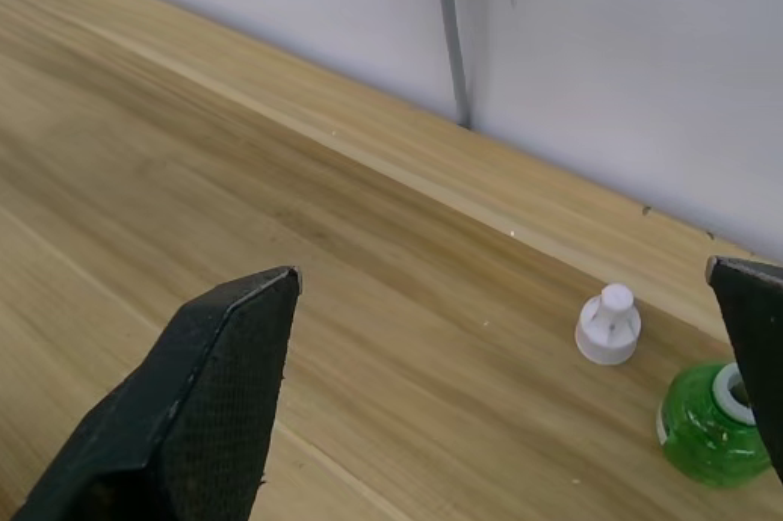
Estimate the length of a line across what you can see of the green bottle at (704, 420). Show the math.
Physical size ≈ 4.4 cm
Edge pixels: (687, 371), (727, 485)
Size in the image = √((727 - 687)² + (485 - 371)²) = 121 px
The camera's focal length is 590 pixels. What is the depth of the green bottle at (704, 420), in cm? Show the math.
Distance from the camera = focal length × physical size / size in the image = 590 × 4.4 / 121 = 21.5 cm
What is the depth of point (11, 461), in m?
0.259
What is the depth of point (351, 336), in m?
0.284
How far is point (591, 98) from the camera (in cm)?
29.2
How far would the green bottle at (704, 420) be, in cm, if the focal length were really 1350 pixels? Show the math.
Distance from the camera = focal length × physical size / size in the image = 1350 × 4.4 / 121 = 49.1 cm
